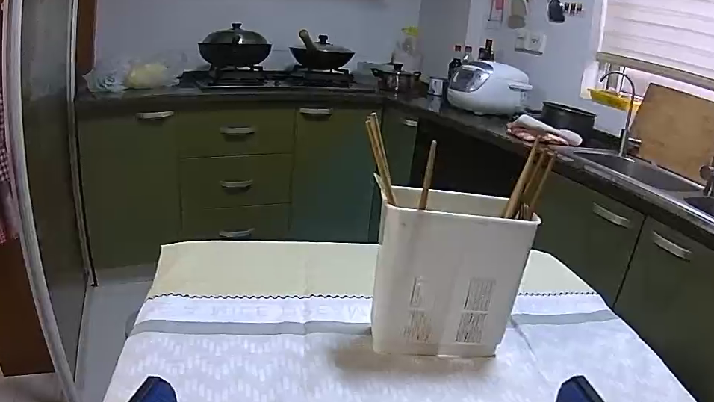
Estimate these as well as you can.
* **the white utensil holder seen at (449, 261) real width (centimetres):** 13.9
